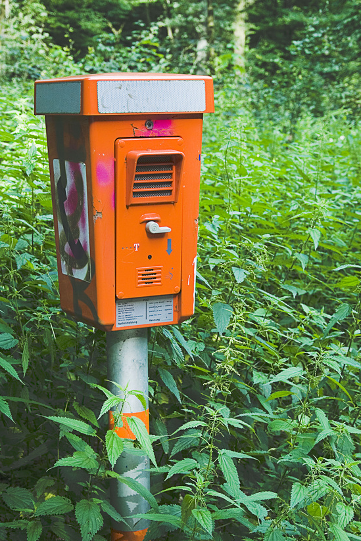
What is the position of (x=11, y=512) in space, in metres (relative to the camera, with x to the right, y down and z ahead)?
(-0.71, 1.02, 2.44)

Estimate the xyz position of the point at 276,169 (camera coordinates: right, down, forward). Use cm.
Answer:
(75, -79, 464)

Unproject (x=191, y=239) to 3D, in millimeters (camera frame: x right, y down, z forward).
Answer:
(43, -121, 2294)

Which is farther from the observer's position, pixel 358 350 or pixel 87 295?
pixel 358 350

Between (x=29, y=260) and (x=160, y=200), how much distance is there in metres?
0.89

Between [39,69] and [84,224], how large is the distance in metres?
13.0

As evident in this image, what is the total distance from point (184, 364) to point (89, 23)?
907 inches

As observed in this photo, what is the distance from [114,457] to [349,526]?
3.32 feet

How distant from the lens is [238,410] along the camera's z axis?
2953mm

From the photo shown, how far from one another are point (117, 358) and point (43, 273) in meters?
0.82

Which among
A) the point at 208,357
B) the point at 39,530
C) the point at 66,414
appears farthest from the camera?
the point at 208,357

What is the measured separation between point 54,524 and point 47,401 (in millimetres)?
653

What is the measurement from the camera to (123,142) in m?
2.05

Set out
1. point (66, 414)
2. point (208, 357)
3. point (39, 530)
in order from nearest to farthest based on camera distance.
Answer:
1. point (39, 530)
2. point (66, 414)
3. point (208, 357)

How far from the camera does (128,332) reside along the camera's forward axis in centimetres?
223

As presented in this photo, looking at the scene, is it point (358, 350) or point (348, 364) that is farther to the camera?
point (358, 350)

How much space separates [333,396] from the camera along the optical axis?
3135 mm

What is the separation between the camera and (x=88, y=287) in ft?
7.15

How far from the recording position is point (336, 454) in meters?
2.28

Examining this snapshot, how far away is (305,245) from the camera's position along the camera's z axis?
382 centimetres

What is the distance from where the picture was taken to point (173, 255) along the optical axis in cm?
224

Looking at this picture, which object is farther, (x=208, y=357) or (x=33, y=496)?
(x=208, y=357)

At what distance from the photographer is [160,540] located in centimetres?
269
